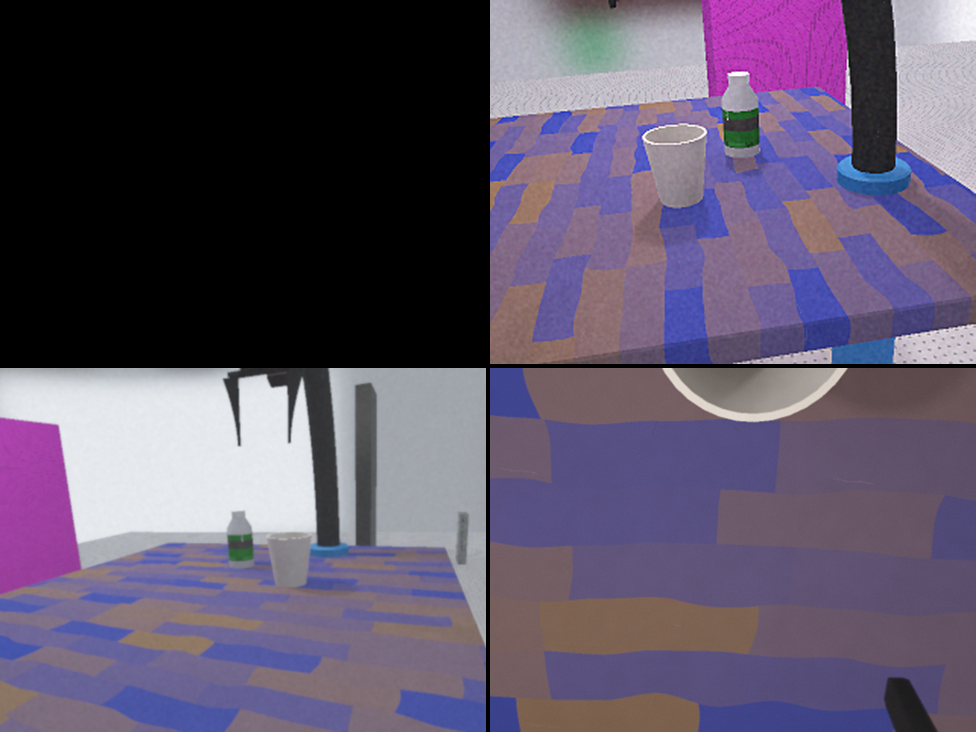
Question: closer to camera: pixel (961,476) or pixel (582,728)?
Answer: Pixel (961,476)

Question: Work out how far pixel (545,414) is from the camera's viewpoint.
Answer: About 13.2 inches

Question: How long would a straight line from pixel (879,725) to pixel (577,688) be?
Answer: About 7.5 inches

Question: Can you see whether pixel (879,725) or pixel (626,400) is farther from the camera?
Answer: Pixel (879,725)

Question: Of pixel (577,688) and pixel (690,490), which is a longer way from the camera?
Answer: Pixel (577,688)

